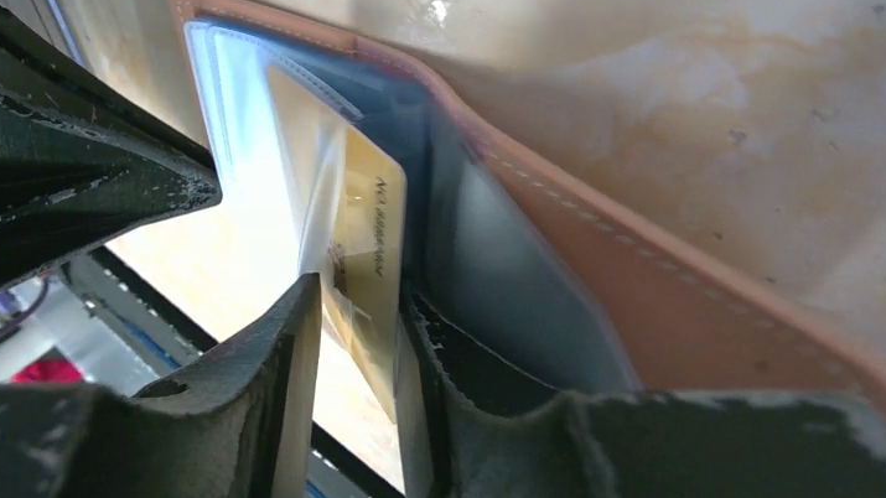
In which direction and by how much should the end effector translate sideways to align with the wallet?
Answer: 4.0 cm to the right
